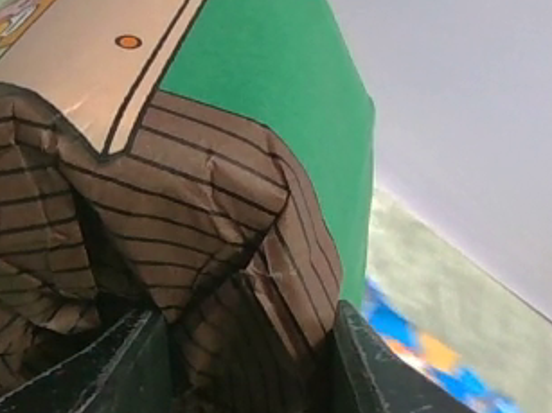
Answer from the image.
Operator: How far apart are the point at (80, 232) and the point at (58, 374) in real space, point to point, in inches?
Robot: 1.0 in
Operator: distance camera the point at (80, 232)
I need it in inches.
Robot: 4.5 in
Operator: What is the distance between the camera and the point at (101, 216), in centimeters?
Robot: 11.2 cm
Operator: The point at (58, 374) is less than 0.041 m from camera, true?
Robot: no
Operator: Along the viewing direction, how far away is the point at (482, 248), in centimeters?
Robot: 55.6 cm
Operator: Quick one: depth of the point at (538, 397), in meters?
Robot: 0.611 m
